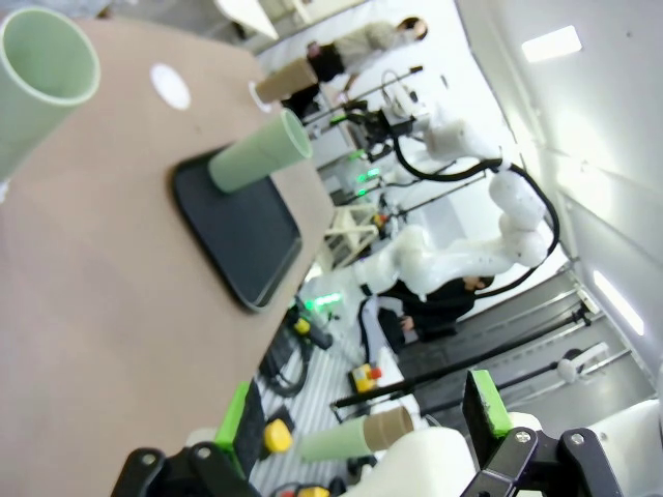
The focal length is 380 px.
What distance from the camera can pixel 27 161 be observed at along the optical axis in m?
0.28

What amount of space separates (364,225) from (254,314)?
1.54m

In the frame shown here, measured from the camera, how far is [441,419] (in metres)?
3.13

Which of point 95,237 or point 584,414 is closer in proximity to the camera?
point 95,237

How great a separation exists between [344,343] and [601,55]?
2.37 metres

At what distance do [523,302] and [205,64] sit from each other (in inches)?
160.04

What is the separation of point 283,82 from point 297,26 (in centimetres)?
217.9

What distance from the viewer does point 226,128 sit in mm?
723

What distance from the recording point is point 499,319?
3.74 metres

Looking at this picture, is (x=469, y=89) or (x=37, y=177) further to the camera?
(x=469, y=89)

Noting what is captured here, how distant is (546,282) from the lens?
4023 mm

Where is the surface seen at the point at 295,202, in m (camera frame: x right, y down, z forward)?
(-0.095, -0.132, 0.946)

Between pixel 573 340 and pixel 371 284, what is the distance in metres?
2.82

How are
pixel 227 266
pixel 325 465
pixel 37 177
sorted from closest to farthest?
1. pixel 37 177
2. pixel 227 266
3. pixel 325 465

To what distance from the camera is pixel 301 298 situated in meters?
1.12

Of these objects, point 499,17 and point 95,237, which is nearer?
point 95,237

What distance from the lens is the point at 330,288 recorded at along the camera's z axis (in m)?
1.10

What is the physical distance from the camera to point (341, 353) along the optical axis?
1.21 m

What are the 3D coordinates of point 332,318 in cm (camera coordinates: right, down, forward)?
(-0.3, 19.0, 110.7)

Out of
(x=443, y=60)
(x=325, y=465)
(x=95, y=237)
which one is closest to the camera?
(x=95, y=237)

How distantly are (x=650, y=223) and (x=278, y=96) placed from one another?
2741 millimetres

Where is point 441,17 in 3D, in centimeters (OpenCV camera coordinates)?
(111.0, -242.5, 320.1)

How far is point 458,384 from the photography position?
3.18 meters
